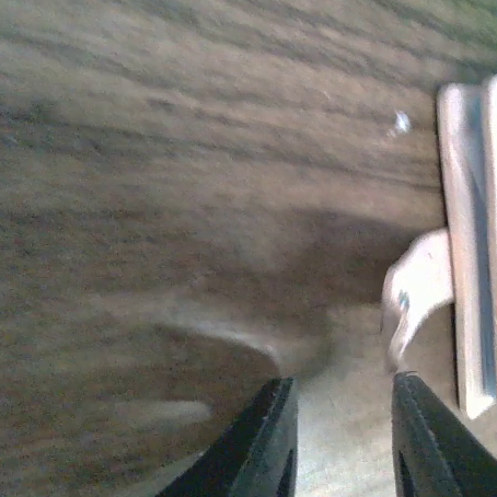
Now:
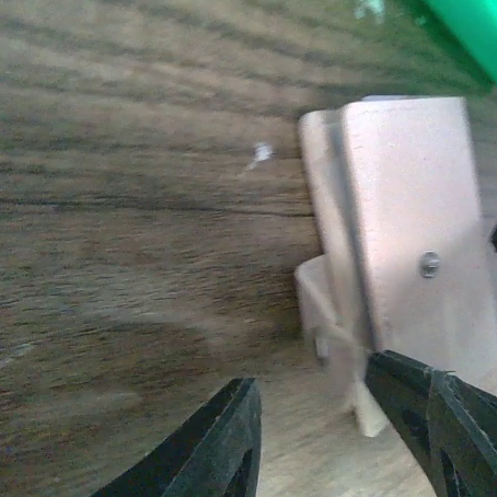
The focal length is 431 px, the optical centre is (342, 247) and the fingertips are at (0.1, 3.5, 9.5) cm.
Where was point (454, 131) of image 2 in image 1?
out of view
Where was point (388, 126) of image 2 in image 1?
out of view
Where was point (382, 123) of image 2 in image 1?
out of view
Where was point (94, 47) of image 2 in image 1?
[277, 9]
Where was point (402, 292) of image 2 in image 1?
out of view
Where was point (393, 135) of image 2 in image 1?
out of view
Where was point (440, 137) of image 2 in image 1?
out of view
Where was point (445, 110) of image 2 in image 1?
out of view
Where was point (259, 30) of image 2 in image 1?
[410, 0]
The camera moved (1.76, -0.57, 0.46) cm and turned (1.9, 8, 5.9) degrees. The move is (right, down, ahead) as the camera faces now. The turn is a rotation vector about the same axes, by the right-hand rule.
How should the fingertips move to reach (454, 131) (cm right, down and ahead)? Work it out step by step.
In image 1: out of view, so can't triangulate
Estimated depth ≈ 15.3 cm
Right of the camera = (x - centre x) · depth / focal length = (454 - 342) · 15.3 / 431 = 4.0 cm
Down from the camera = (y - centre y) · depth / focal length = (131 - 247) · 15.3 / 431 = -4.1 cm
Offset = (right, down, depth) - fingertips = (4.0, -4.1, 15.3) - (0.1, 3.5, 9.5) = (3.9, -7.6, 5.8) cm
Would the fingertips close on that exact spot? no
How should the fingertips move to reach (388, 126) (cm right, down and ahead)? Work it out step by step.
In image 1: out of view, so can't triangulate
Estimated depth ≈ 12.7 cm
Right of the camera = (x - centre x) · depth / focal length = (388 - 342) · 12.7 / 431 = 1.4 cm
Down from the camera = (y - centre y) · depth / focal length = (126 - 247) · 12.7 / 431 = -3.6 cm
Offset = (right, down, depth) - fingertips = (1.4, -3.6, 12.7) - (0.1, 3.5, 9.5) = (1.3, -7.1, 3.2) cm
Would the fingertips close on that exact spot? no
